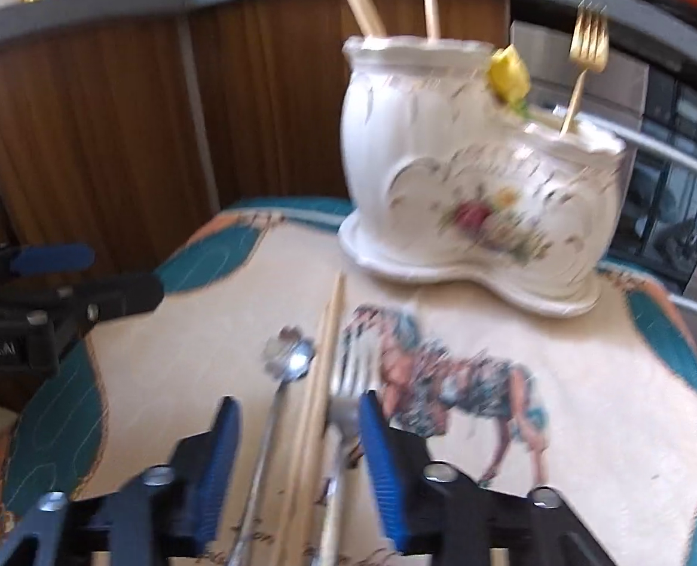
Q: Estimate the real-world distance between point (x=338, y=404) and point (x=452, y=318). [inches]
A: 3.6 inches
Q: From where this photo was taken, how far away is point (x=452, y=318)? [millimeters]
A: 218 millimeters
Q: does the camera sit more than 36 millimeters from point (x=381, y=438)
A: Yes
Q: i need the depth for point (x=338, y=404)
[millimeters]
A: 169 millimeters
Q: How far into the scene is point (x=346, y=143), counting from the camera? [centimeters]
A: 20.2 centimeters
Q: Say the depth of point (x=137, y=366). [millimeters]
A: 183 millimeters
